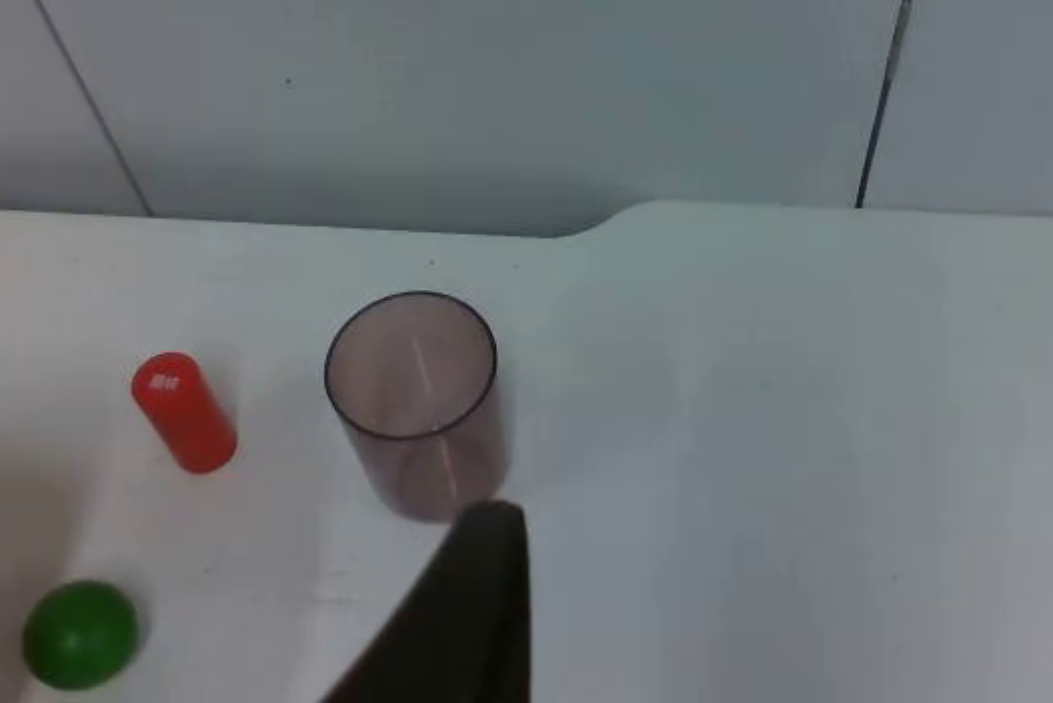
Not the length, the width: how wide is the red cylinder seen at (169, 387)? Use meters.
0.028 m.

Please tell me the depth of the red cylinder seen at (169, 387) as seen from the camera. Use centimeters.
53.3 cm.

